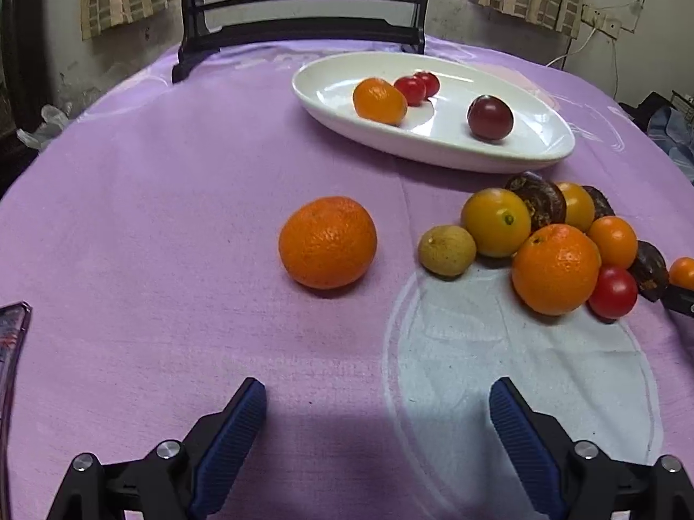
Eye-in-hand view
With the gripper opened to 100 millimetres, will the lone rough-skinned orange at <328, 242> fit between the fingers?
Yes.
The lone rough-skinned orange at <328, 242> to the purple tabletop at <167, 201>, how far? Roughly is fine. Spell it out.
One hundred thirty-one millimetres.
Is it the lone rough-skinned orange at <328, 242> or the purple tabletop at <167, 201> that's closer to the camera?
The lone rough-skinned orange.
